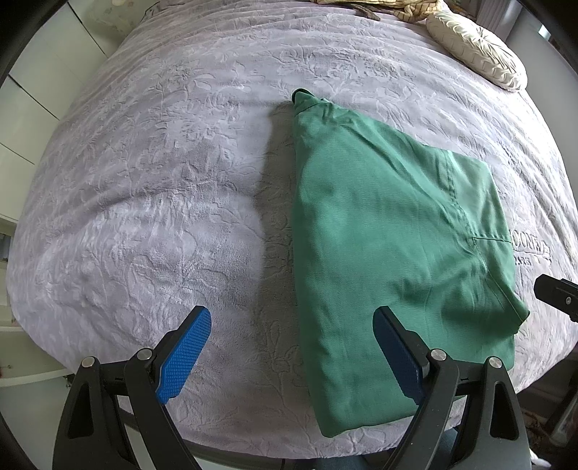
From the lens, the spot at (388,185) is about 19.5cm away.
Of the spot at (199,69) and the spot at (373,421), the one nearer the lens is the spot at (373,421).
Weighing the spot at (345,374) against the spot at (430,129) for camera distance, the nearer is the spot at (345,374).
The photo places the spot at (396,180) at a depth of 19.7cm.
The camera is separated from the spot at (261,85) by 28.6cm.
